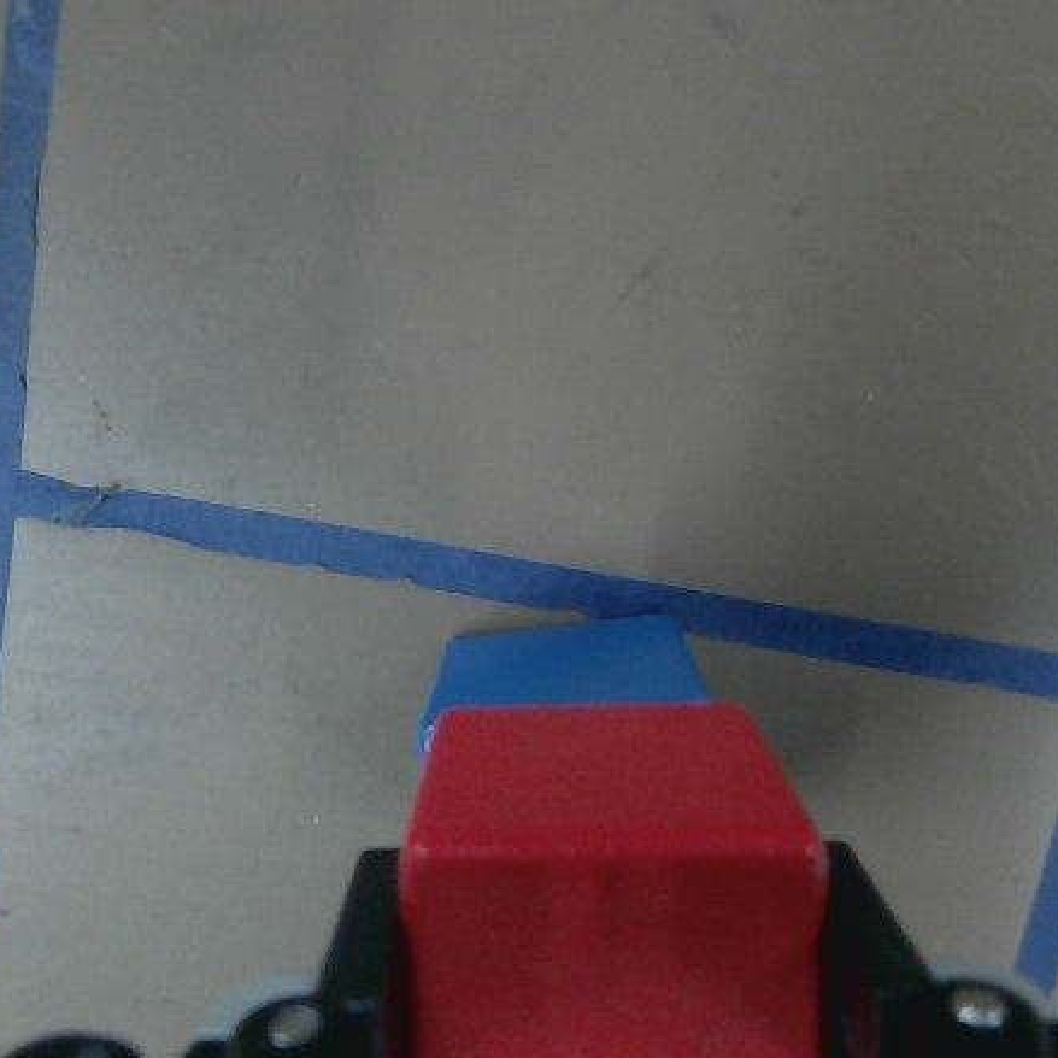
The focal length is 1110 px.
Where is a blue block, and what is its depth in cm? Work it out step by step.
Pixel: (560, 668)
Endpoints: (428, 703), (687, 645)
Span in pixels = √((687 − 428)² + (703 − 645)²) = 265 px
Actual span ≈ 5.0 cm
Distance = focal length × actual span / span in pixels = 1110 × 5.0 / 265 = 20.9 cm
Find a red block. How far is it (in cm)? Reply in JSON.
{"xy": [610, 890], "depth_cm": 12.4}
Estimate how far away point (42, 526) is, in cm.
23.1
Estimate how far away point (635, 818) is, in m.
0.13
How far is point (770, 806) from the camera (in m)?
0.13
